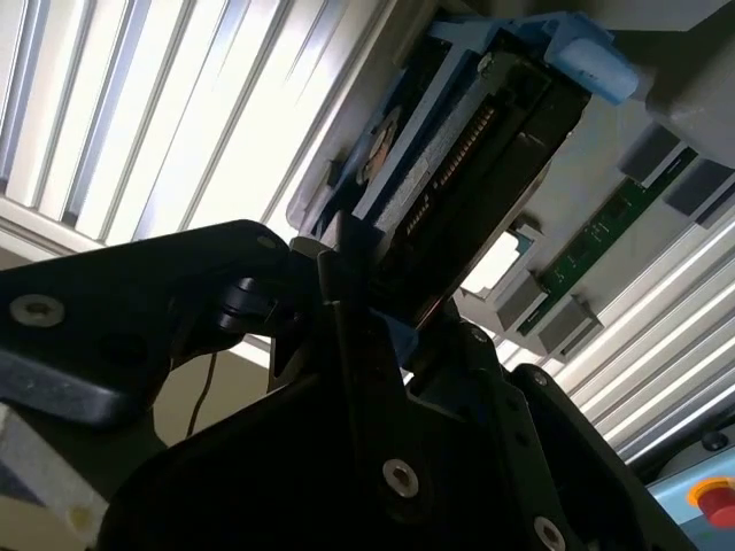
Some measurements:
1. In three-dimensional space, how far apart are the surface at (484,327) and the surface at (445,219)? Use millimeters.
203mm
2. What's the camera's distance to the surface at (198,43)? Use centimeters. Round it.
22cm
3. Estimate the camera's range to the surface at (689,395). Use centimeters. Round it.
34cm
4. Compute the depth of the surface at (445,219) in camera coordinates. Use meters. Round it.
0.11m
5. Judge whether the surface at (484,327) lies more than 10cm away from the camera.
Yes
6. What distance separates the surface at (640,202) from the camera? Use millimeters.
234mm
